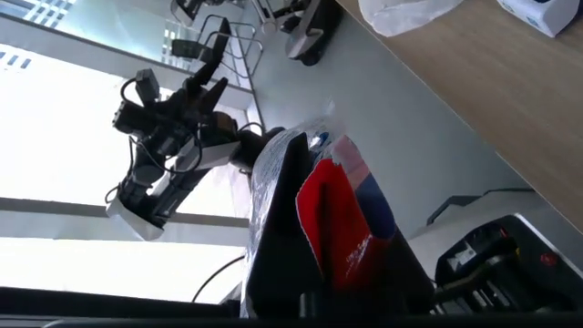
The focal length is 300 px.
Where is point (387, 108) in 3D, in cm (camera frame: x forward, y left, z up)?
(156.8, -50.5, 28.9)

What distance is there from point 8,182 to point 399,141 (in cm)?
213.0

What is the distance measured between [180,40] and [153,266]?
8.018ft

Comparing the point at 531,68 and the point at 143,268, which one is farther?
the point at 143,268

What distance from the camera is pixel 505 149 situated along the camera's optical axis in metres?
0.382

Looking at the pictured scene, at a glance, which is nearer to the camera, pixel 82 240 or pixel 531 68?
pixel 531 68

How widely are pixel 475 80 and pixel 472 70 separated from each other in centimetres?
1.9

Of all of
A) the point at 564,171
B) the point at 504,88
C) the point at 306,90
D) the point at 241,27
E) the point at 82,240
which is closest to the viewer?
the point at 564,171

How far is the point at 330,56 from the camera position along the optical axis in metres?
2.112

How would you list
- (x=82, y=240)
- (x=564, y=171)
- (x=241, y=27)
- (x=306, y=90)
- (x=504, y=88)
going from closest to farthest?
1. (x=564, y=171)
2. (x=504, y=88)
3. (x=82, y=240)
4. (x=306, y=90)
5. (x=241, y=27)

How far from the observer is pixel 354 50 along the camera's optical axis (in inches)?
74.36

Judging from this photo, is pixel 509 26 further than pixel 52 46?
No

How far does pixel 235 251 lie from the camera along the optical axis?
2101 millimetres

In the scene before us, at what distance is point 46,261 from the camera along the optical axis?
1579 mm

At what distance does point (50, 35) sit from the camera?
2366 millimetres

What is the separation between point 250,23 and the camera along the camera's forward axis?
3.546 m

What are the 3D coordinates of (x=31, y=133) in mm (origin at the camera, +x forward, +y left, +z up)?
(1924, 1701, 198)

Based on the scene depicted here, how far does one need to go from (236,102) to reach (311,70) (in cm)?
117.5

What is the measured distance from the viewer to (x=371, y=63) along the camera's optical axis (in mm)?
1745

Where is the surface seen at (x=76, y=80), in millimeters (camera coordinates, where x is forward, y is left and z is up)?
(2438, 1784, 688)

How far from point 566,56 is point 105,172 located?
7.702ft

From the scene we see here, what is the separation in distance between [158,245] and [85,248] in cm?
39.7

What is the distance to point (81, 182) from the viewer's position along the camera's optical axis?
6.226 feet
